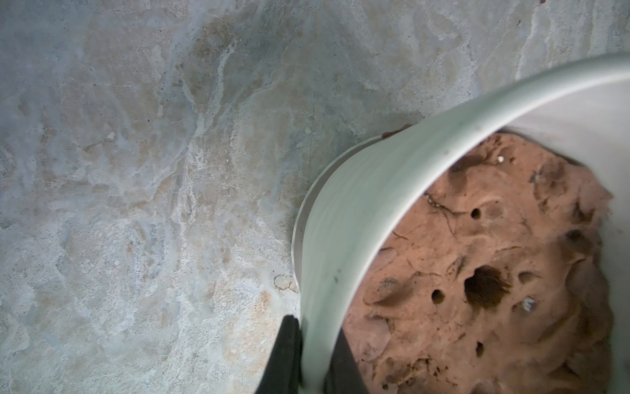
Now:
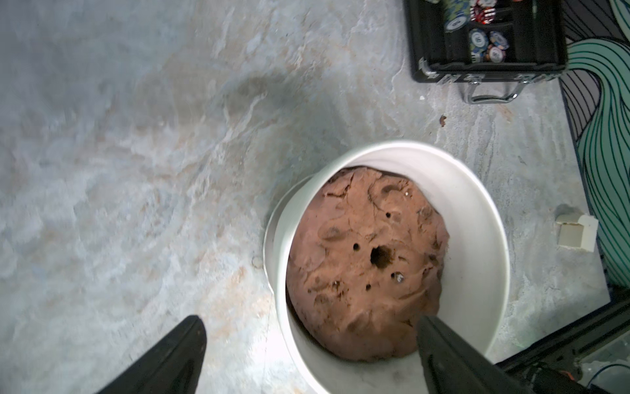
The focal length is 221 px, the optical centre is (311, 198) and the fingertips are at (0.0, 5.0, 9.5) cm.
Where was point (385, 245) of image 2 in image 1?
[486, 264]
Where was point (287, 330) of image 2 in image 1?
out of view
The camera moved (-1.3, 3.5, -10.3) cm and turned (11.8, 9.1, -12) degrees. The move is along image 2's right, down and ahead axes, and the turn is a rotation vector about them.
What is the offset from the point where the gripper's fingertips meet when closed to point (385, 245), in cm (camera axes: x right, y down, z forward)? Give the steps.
Same point in image 1: (486, 264)
Lens distortion: small
With the camera's turn undone = (486, 264) rotated by (-11.8, -9.1, 12) degrees = (427, 340)
Disparity in y = 340 − 245 = 95 px
Pixels from centre = 340 − 198 = 142 px
Depth = (focal length × move down − pixels from centre × move ahead) ÷ disparity = (221 × 3.5 − 142 × (-10.3)) ÷ 95 = (773.5 − (-1462.6)) ÷ 95 = 2236.1 ÷ 95 = 23.5 cm
Right of the camera ≈ 7.8 cm
Down from the camera ≈ 4.6 cm
Offset = (right, down, depth) − fingertips = (7.8, 4.6, 23.5) − (0.0, 5.0, 9.5) = (7.8, -0.4, 14.0) cm
Between the fingers? no
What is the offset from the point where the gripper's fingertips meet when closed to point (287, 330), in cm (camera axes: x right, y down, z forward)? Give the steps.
Same point in image 1: out of view, so can't triangulate
Depth ≈ 15.2 cm
Right of the camera ≈ -1.7 cm
Down from the camera ≈ 8.5 cm
Offset = (right, down, depth) − fingertips = (-1.7, 8.5, 15.2) − (0.0, 5.0, 9.5) = (-1.7, 3.5, 5.7) cm
Between the fingers? no
